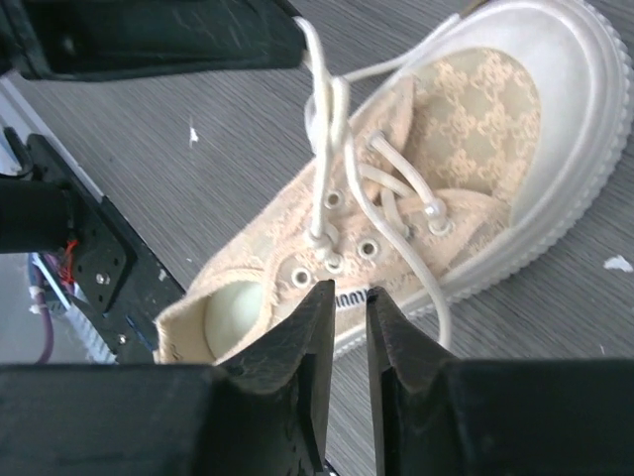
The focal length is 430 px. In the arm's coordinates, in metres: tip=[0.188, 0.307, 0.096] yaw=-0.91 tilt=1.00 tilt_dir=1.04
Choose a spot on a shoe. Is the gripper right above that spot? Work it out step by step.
Shoe: pixel (448, 182)
Spot straight below the gripper: (433, 281)
Offset right in the image ≈ 0.020 m
Offset up in the image ≈ 0.045 m
Image right, in the arm's axes = (cos(yaw), sin(yaw)) = (cos(-0.91), sin(-0.91)) = (0.614, -0.790)
Image up, in the arm's axes = (-sin(yaw), cos(yaw)) = (0.790, 0.614)
Move = offset right × image right + offset up × image up = 0.020 × (0.614, -0.790) + 0.045 × (0.790, 0.614) = (0.048, 0.012) m
New position = tip + move = (0.188, 0.307) + (0.048, 0.012) = (0.236, 0.319) m
Length of the move = √(0.048² + 0.012²) = 0.049 m
Lined up (within 0.02 m)? 0.049 ≥ 0.02, so no
